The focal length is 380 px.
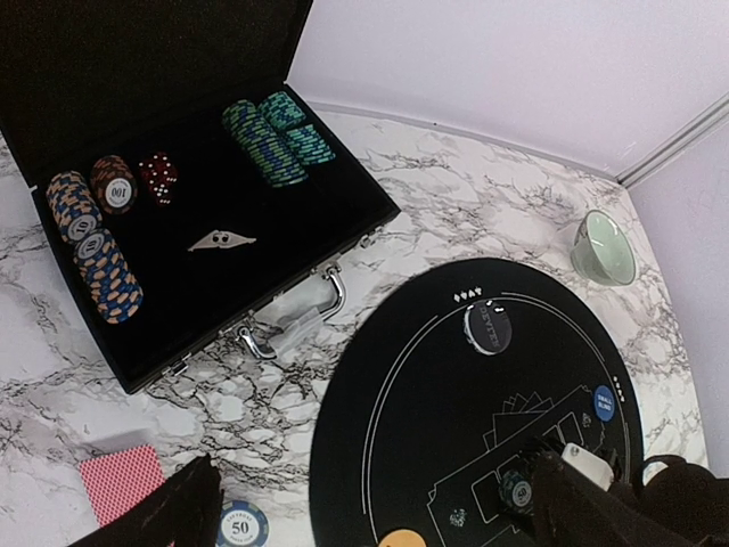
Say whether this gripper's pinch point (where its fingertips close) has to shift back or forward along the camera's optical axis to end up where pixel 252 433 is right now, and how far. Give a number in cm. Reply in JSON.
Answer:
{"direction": "forward", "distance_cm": 18.7}

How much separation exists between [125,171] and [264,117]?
5.79 inches

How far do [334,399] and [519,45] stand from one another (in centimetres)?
47.3

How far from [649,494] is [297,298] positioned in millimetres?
320

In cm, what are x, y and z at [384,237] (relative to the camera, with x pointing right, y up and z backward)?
(1.3, 4.6, -40.3)

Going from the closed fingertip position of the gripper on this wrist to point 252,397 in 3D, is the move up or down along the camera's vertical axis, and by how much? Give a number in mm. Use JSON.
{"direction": "down", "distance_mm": 40}

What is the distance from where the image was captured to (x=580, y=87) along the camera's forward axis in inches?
19.23

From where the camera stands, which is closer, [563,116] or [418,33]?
[418,33]

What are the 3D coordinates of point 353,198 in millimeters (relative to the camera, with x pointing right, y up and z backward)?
(-18, 80, -370)

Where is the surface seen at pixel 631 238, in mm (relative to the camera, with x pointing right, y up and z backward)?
(516, 84, -642)

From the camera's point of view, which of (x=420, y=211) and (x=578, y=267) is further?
(x=578, y=267)

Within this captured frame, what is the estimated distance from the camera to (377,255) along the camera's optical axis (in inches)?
15.38

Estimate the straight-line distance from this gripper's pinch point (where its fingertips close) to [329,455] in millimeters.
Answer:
223

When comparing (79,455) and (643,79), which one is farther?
(643,79)

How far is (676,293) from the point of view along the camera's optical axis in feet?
2.116

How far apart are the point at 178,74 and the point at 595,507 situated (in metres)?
0.394

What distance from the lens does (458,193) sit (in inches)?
18.76

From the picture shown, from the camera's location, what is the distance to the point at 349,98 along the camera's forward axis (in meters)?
0.469

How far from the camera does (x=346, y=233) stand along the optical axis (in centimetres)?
35.1

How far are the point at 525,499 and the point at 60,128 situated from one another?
544 mm

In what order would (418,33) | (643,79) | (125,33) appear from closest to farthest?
1. (125,33)
2. (418,33)
3. (643,79)

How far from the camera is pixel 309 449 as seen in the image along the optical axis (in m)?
0.291

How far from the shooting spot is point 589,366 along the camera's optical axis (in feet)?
1.476

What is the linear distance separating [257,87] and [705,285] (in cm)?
86.3

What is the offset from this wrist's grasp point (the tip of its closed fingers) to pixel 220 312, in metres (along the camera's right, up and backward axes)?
(-0.116, 0.029, -0.184)

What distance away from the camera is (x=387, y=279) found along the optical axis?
15.10 inches

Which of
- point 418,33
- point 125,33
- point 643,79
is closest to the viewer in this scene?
point 125,33
